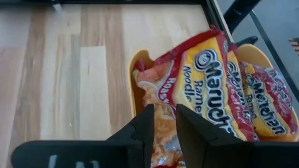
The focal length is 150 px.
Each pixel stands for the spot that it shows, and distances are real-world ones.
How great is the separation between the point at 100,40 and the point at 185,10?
198 millimetres

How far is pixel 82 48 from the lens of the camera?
0.879ft

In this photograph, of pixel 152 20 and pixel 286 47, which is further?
pixel 286 47

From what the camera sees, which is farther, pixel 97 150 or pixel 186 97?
pixel 186 97

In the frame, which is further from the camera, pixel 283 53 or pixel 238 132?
pixel 283 53

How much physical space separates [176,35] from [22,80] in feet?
0.918

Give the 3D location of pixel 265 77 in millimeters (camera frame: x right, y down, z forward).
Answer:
(147, -10, 192)

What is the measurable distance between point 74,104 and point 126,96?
0.079 m

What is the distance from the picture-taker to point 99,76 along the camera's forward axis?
254 millimetres

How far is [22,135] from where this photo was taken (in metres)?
0.206

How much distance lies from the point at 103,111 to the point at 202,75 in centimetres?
16.1

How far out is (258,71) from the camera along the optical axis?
0.642 feet

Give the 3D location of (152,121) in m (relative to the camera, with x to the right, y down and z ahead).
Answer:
(0.001, 0.022, 0.091)

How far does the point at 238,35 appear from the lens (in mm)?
1515

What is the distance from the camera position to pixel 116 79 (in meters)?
0.256

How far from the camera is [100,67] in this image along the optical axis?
260 mm

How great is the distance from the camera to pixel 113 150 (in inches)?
1.34
